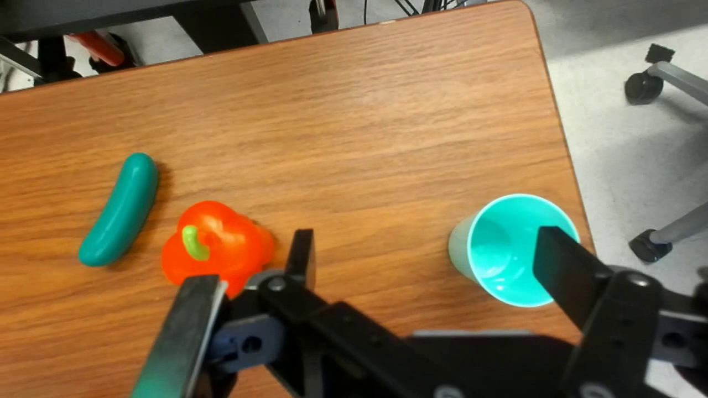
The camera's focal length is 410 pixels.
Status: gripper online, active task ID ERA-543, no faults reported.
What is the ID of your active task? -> My active task ID is ERA-543.
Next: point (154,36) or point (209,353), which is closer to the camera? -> point (209,353)
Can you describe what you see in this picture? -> A wooden table holds an orange-red pepper, a smooth green cucumber-shaped object and a turquoise cup, with my black gripper in the foreground.
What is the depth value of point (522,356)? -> 87 mm
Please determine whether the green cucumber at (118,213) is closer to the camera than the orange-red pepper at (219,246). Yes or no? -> no
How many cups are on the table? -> There is one cup on the table.
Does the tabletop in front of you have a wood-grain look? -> Yes, the tabletop has a wood-grain look.
